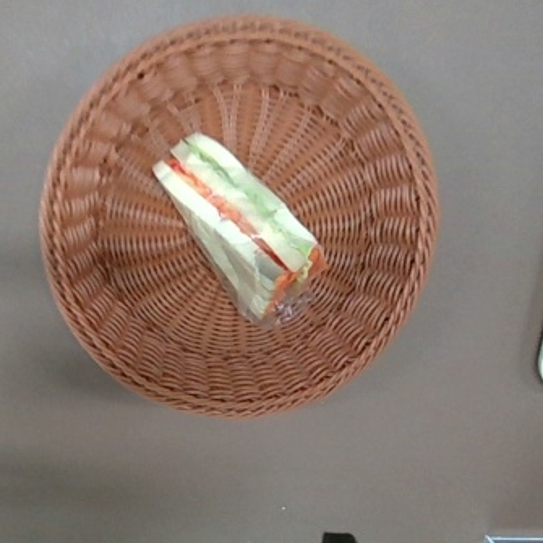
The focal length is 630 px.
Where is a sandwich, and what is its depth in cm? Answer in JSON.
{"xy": [237, 248], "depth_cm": 41.0}
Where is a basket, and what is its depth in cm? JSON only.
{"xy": [135, 316], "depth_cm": 52.6}
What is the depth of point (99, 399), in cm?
56.4
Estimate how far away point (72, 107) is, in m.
0.486
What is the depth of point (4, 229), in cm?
51.4
